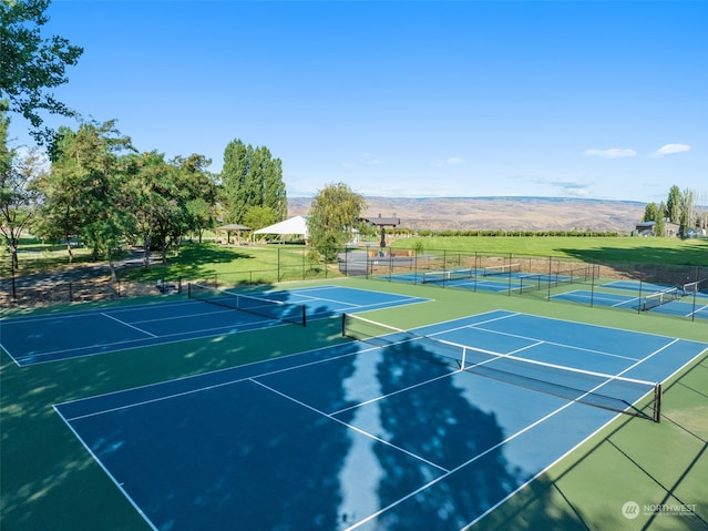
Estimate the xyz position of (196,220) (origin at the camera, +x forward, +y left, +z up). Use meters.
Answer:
(39.17, 13.16, 3.79)

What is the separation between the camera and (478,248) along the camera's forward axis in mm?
69852

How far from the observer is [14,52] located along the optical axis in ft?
56.6

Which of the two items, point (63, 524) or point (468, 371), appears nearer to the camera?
point (63, 524)

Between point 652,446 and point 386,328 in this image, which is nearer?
point 652,446

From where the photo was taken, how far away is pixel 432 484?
834cm

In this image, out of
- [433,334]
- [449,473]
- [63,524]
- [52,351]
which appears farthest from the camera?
[433,334]

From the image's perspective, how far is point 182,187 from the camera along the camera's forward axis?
39050 millimetres

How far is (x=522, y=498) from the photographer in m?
8.01

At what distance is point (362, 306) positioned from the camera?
89.9ft

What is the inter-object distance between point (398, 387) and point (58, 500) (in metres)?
8.33

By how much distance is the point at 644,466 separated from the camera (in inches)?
362

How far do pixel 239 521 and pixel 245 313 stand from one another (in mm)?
17799

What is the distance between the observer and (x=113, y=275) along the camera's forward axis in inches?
1277

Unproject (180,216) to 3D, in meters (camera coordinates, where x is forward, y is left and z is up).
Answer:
(37.21, 13.81, 3.87)

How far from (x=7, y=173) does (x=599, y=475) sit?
129ft

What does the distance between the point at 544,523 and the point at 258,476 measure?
4913mm

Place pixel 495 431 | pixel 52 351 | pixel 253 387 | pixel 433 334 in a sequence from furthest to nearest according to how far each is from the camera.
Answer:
pixel 433 334
pixel 52 351
pixel 253 387
pixel 495 431

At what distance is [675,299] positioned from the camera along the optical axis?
102 ft

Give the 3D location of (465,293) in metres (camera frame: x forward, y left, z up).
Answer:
(32.99, -7.89, -1.96)

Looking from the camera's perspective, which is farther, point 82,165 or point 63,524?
point 82,165

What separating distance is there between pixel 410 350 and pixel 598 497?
374 inches

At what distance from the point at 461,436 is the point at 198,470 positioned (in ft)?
18.0
